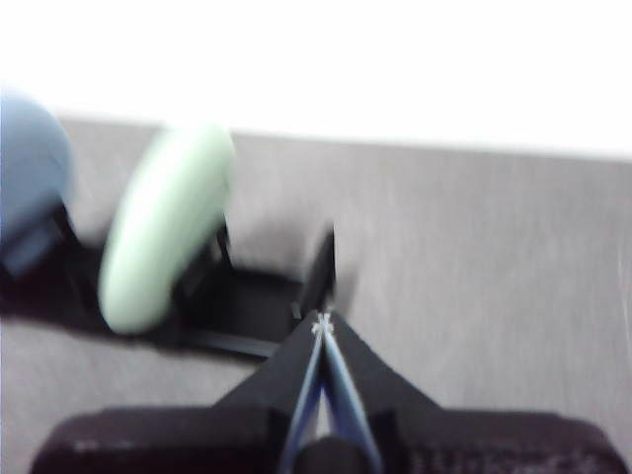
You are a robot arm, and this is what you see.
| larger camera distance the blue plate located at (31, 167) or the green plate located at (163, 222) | The blue plate. |
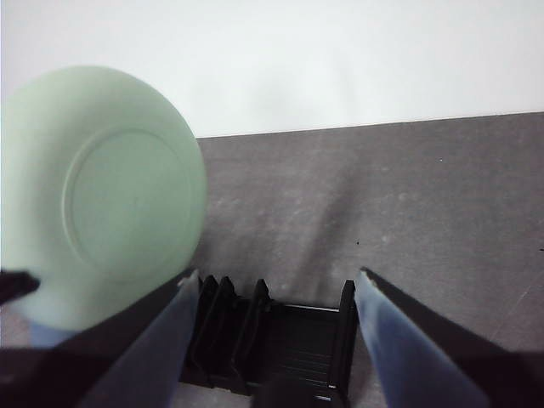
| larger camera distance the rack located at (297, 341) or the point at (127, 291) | The rack located at (297, 341). |
